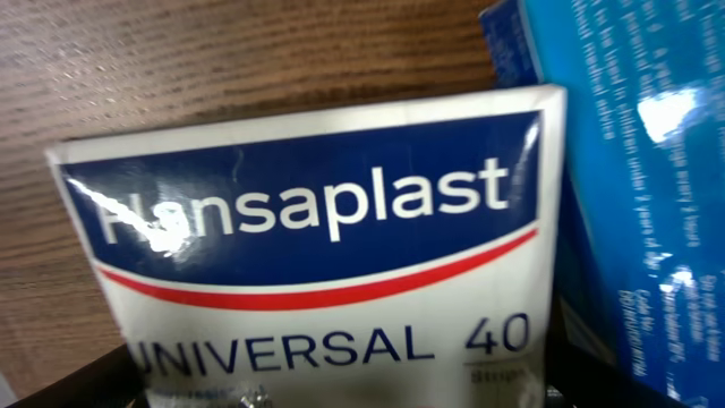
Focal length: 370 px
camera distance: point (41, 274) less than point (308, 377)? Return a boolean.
false
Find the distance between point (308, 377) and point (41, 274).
9.6 centimetres
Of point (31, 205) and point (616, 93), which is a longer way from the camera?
point (31, 205)
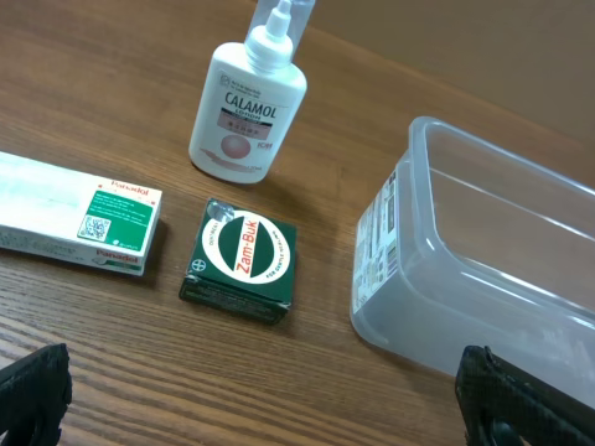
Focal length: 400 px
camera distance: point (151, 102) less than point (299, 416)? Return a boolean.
false
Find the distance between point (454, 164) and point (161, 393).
23.4 centimetres
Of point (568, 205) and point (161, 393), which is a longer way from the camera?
point (568, 205)
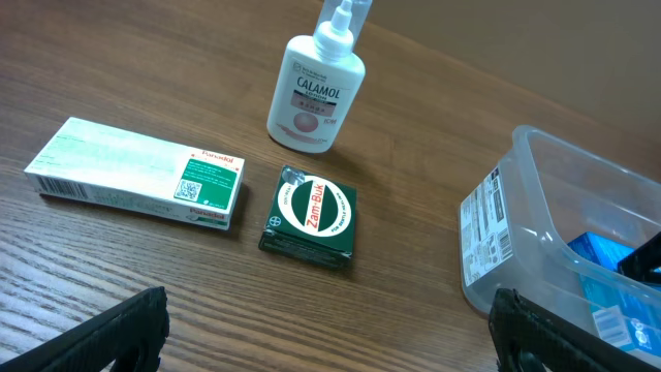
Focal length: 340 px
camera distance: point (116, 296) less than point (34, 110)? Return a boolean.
true
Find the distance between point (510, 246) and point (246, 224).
18.4 centimetres
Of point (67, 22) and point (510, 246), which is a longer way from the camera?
point (67, 22)
